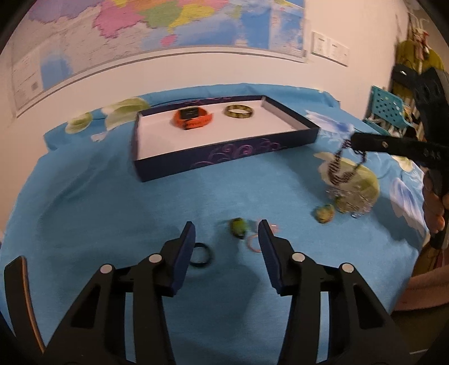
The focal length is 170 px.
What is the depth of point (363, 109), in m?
0.695
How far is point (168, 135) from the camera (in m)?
0.271
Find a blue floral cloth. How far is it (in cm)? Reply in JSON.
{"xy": [83, 212], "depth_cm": 14.8}
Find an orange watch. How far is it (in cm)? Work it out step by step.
Location: (190, 122)
Edge pixels: (173, 121), (212, 113)
Size in the image = √((212 - 173)² + (121 - 113)²) = 40 px
Physical size ≈ 7.1 cm
Depth = focal length × physical size / size in the image = 170 × 7.1 / 40 = 30.2 cm
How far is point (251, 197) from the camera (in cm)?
18.3
